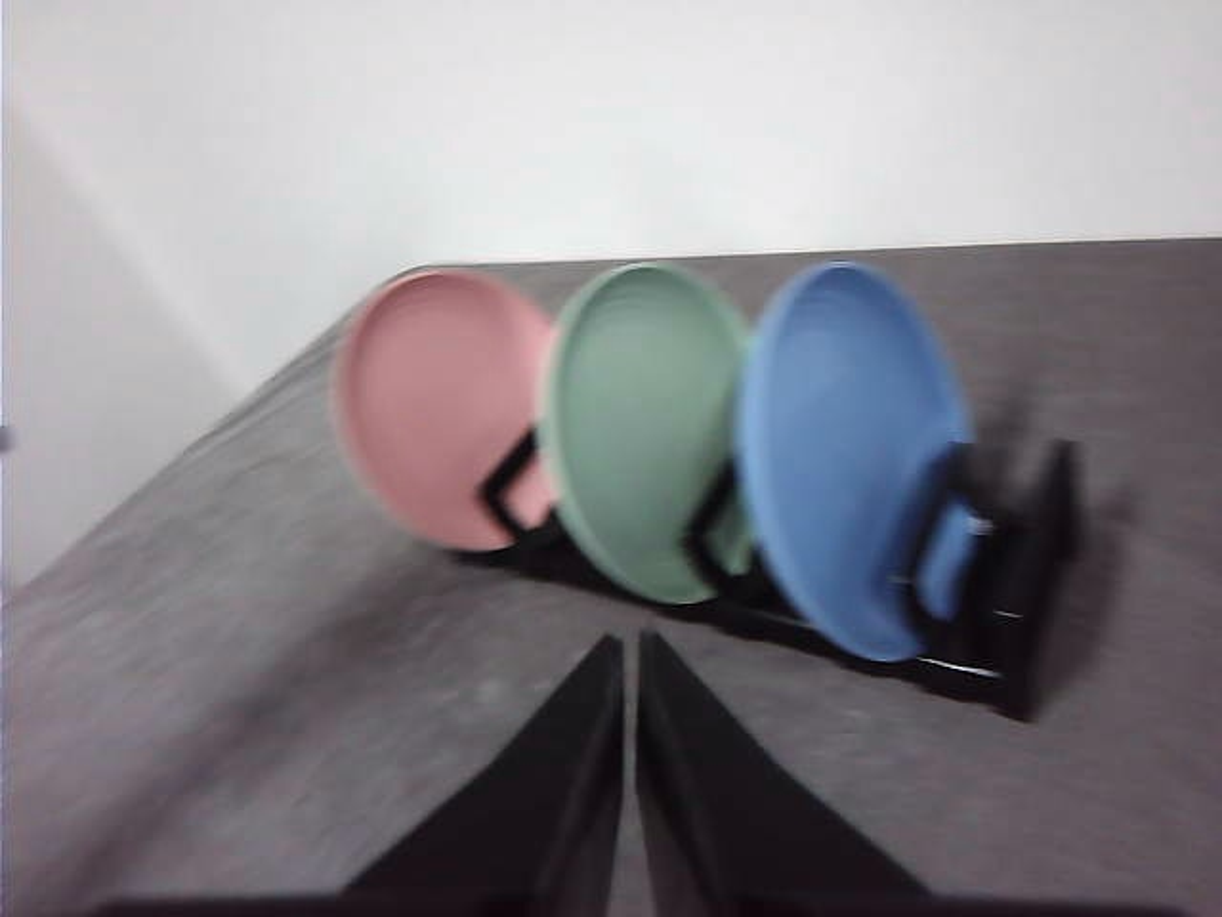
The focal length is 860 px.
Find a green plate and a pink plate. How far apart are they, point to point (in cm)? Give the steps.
Green plate: at (646, 354), depth ≈ 51.6 cm
Pink plate: at (443, 352), depth ≈ 62.4 cm
Difference in the image plane ≈ 14.5 cm
Depth difference = 62.4 - 51.6 = 10.8 cm
Total distance = √(difference in the image plane² + depth difference²) = √(14.5² + 10.8²) = 18.1 cm
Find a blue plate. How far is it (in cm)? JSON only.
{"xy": [850, 402], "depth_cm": 45.8}
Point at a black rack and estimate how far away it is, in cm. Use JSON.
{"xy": [982, 654], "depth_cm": 42.6}
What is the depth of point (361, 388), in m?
0.571
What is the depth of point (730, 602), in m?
0.499
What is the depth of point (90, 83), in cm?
116.1
